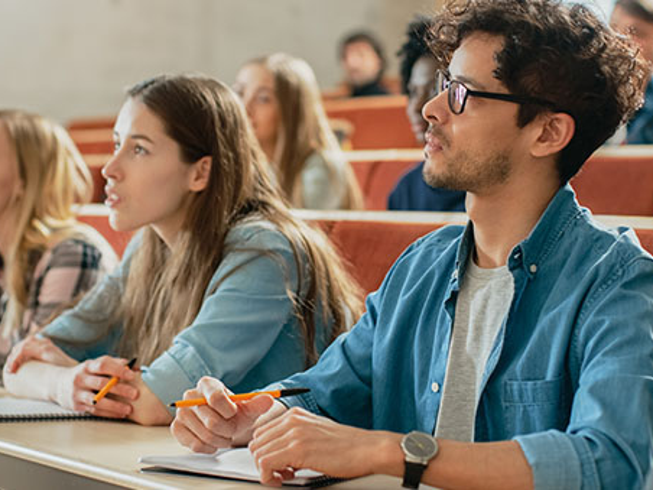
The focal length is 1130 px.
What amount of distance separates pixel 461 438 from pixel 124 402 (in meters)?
0.57

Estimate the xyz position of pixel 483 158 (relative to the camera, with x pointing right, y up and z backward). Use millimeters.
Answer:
(194, 108, -1408)

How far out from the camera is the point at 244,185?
2.03 metres

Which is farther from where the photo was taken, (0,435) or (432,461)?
(0,435)

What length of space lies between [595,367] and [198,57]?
21.9 feet

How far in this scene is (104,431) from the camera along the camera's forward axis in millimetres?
1610

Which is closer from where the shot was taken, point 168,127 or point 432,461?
point 432,461

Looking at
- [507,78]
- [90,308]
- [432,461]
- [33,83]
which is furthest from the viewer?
[33,83]

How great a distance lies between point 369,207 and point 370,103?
5.13ft

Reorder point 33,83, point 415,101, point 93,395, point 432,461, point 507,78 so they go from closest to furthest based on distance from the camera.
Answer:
point 432,461 → point 507,78 → point 93,395 → point 415,101 → point 33,83

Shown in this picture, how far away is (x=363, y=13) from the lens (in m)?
8.42

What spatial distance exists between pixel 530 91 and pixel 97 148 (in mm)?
3762

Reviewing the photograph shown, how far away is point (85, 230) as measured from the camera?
2.46 metres

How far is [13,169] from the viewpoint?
2.53 m

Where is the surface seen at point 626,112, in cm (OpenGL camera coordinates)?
(38, 17, -144)

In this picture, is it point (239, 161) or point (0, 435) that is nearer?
point (0, 435)

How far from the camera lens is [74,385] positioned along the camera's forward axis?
175cm

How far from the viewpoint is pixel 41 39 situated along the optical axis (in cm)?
692

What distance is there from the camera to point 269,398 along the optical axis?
4.75 ft

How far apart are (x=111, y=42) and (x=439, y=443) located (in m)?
6.41

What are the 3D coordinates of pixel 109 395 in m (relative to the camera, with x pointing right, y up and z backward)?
(-0.34, -0.23, -1.75)

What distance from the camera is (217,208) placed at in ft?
6.54

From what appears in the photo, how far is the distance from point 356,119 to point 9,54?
2.79m
